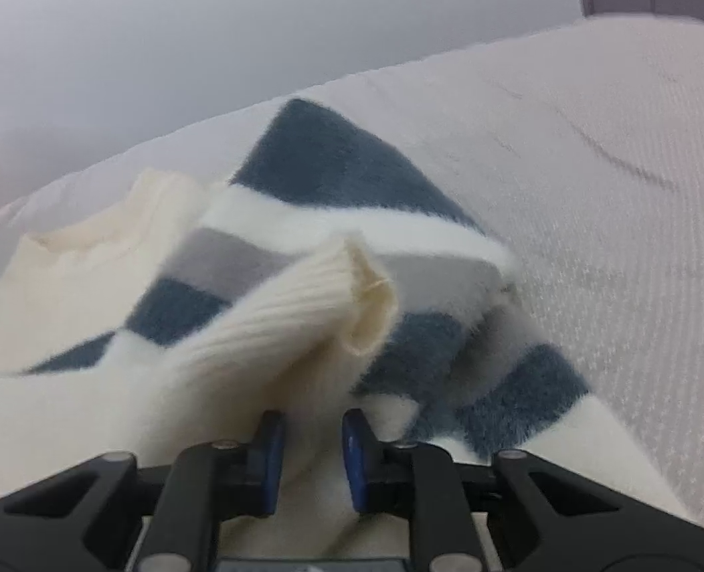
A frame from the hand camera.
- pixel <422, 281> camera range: 18.4 cm
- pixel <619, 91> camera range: 39.8 cm
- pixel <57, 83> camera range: 138.9 cm
